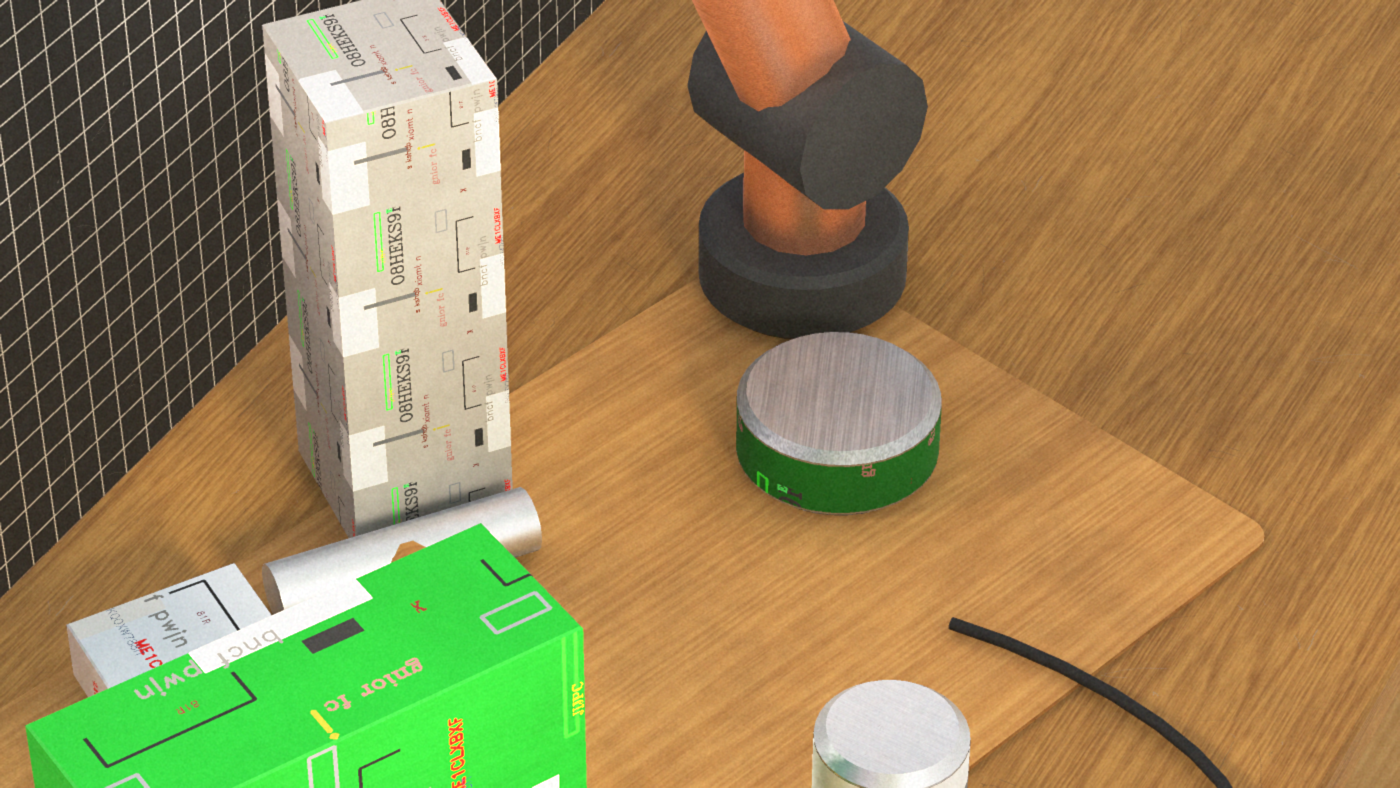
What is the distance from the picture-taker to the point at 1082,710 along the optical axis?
4.826 ft

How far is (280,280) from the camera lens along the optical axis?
2.151m

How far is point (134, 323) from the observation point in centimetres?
202.1

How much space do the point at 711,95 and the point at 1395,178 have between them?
0.343m

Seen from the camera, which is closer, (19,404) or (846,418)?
(846,418)

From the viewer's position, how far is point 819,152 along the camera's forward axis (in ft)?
5.164

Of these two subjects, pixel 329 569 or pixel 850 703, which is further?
pixel 329 569

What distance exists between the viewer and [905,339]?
1.643m

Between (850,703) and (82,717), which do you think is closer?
(82,717)

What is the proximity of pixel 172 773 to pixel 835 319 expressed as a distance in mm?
570

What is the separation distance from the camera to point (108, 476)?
204.8 centimetres

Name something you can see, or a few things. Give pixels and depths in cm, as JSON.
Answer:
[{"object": "can", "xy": [838, 423], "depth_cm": 154.6}]

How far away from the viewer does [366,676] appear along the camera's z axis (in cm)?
115.7

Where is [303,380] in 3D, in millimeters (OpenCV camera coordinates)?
(-162, -6, 1541)

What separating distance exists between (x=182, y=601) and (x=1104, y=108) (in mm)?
544

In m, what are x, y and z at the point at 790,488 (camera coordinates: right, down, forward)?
(0.037, 0.039, 1.547)

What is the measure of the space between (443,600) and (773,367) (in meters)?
0.412

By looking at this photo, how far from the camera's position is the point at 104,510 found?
155.9cm
